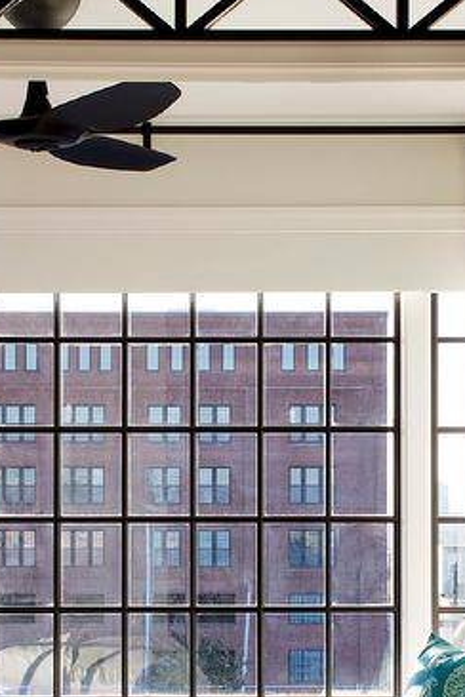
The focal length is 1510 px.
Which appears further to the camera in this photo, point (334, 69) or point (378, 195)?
point (378, 195)

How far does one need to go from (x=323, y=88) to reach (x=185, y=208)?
68 centimetres

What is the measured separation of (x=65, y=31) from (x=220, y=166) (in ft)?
9.14

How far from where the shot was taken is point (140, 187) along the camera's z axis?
18.6 feet

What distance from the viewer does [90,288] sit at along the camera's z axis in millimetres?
5680

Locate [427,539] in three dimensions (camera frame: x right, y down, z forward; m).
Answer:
(0.73, 0.72, 5.61)

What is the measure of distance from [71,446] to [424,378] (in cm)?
136

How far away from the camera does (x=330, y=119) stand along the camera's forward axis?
5643 millimetres

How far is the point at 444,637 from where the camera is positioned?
560 centimetres

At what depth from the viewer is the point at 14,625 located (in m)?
5.70

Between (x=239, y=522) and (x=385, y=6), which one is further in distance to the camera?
(x=239, y=522)

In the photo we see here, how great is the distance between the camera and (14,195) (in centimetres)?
569

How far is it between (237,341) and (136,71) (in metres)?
2.96

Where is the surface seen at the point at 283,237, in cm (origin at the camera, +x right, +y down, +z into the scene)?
(19, -41, 565)

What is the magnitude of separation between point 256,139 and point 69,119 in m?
1.89

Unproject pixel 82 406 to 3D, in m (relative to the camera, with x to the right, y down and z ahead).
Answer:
(-0.57, 0.22, 5.79)

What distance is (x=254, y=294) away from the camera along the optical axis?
5752 millimetres

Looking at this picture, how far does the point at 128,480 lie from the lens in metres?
5.74

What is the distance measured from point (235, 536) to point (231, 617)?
1.02ft

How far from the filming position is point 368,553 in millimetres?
5675
